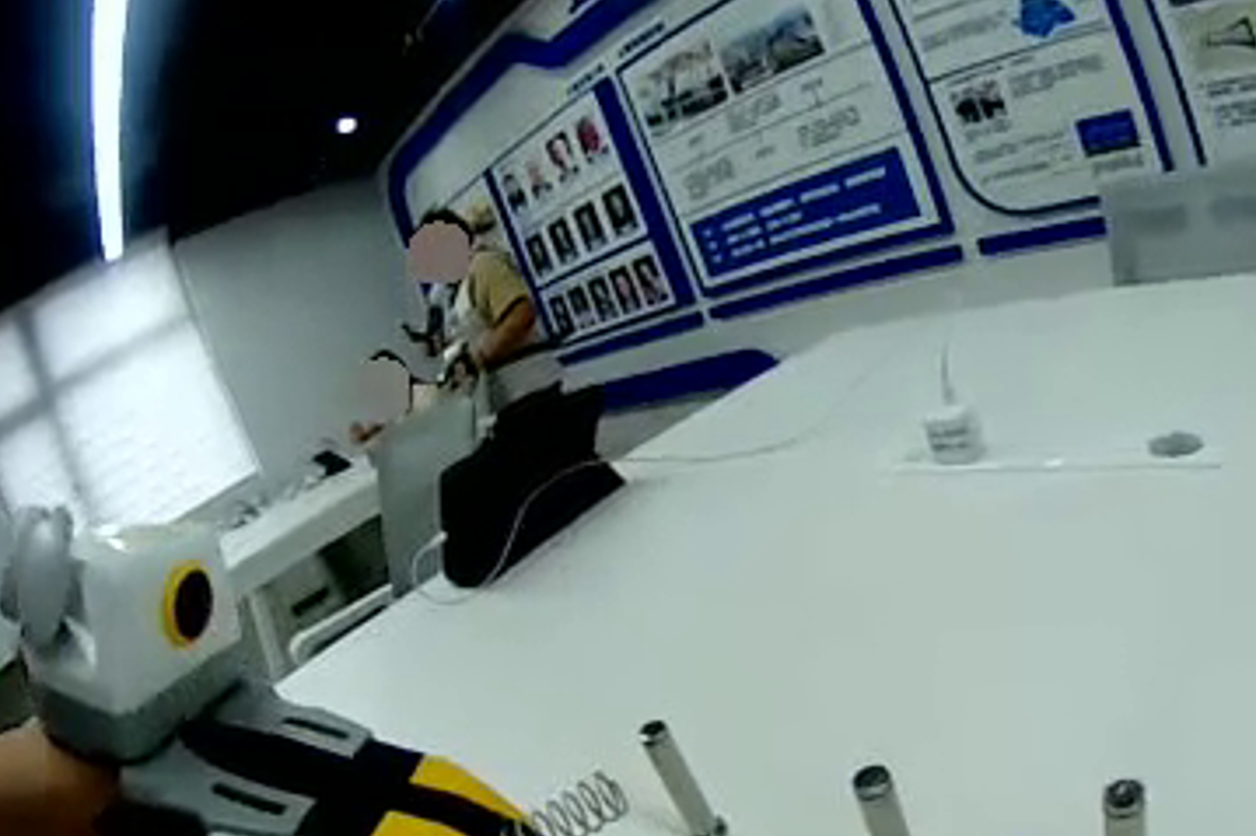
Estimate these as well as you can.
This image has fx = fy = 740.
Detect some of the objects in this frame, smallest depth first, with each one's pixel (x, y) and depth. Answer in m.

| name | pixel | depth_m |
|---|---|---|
| black bag | [537, 470] | 0.746 |
| gray office chair | [411, 456] | 1.442 |
| blue white wall poster | [575, 218] | 3.290 |

